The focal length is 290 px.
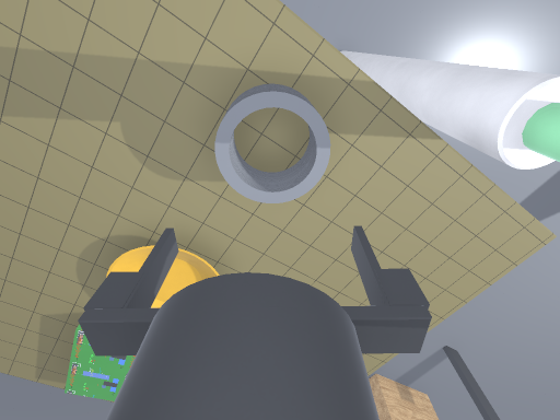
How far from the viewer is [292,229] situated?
352 mm

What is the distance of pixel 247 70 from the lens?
264 mm

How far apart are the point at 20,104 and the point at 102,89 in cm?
7.9

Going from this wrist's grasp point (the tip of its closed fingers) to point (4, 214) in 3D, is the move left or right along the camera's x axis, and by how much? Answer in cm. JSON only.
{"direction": "left", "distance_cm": 29.7}

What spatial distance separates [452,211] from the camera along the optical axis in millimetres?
350

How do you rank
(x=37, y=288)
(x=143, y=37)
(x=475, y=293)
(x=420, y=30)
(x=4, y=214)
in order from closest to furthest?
(x=143, y=37), (x=4, y=214), (x=37, y=288), (x=475, y=293), (x=420, y=30)

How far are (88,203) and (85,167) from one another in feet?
0.143

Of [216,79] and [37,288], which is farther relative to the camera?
[37,288]

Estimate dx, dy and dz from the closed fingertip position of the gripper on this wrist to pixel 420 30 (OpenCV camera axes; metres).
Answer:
(0.478, -0.617, 0.823)

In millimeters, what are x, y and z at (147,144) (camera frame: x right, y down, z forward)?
(-133, -65, 293)

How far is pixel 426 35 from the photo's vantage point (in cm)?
98.6

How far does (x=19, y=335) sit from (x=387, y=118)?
22.42 inches

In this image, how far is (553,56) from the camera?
103.7cm

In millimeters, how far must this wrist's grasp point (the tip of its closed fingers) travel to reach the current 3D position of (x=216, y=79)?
181

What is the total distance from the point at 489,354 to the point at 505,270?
2049mm

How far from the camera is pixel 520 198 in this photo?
4.353 ft

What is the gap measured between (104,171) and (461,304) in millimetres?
502

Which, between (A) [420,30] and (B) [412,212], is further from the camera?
(A) [420,30]

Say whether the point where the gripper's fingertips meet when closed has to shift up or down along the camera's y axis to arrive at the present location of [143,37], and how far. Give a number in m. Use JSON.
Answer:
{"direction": "up", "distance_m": 0.161}

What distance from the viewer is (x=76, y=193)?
315 mm

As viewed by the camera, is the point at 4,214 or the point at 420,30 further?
the point at 420,30

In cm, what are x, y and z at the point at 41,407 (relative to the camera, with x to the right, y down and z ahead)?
(-162.1, 133.9, 198.2)

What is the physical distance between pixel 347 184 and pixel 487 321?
1.964m

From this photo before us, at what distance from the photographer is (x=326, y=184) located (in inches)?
12.75

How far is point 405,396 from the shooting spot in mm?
1959

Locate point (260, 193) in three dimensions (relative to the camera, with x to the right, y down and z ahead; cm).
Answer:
(-1.8, -1.6, 27.2)

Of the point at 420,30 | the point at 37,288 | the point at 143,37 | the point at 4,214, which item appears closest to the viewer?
the point at 143,37
